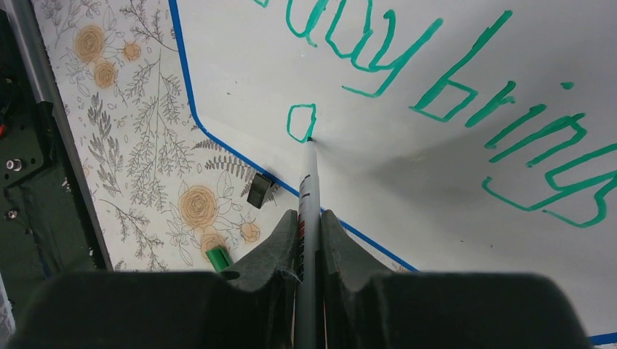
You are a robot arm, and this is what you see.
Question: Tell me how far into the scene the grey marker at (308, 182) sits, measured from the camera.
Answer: 0.155 m

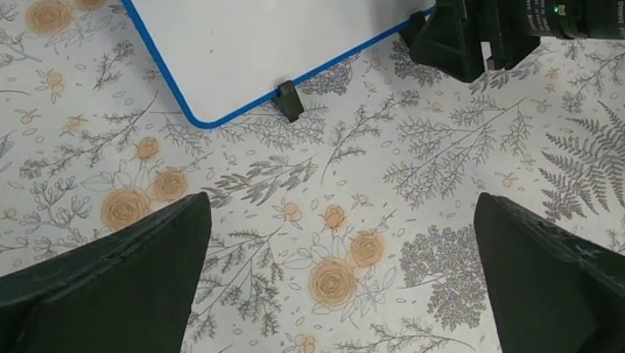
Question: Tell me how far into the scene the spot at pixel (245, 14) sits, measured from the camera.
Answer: 0.391 m

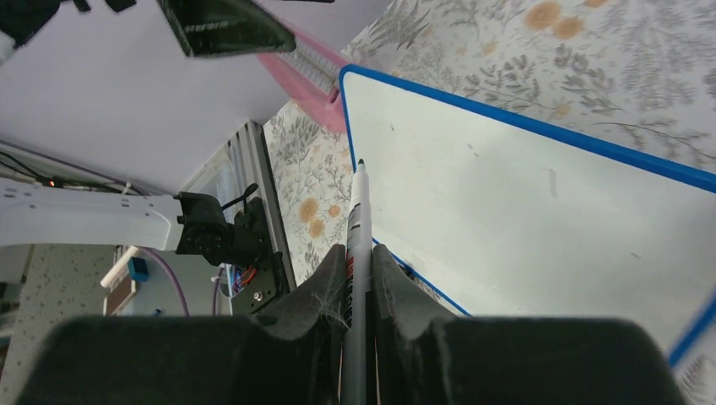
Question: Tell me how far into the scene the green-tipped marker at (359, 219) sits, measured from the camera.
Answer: 0.153 m

